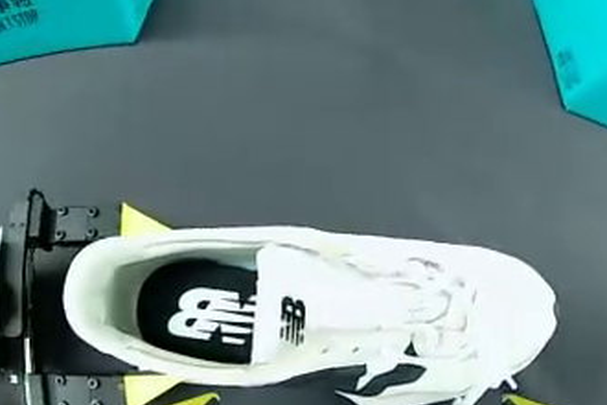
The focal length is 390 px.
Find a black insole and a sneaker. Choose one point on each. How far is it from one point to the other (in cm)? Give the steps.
Black insole: at (197, 304), depth: about 20.1 cm
Sneaker: at (405, 323), depth: about 18.2 cm
Difference across the image: about 11.3 cm
Depth difference = 20.1 - 18.2 = 1.9 cm
Straight-line distance = sqrt(difference across the image^2 + depth difference^2) = sqrt(11.3^2 + 1.9^2) = 11.5 cm
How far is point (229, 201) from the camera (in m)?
0.251
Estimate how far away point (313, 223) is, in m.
0.264
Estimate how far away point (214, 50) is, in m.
0.264
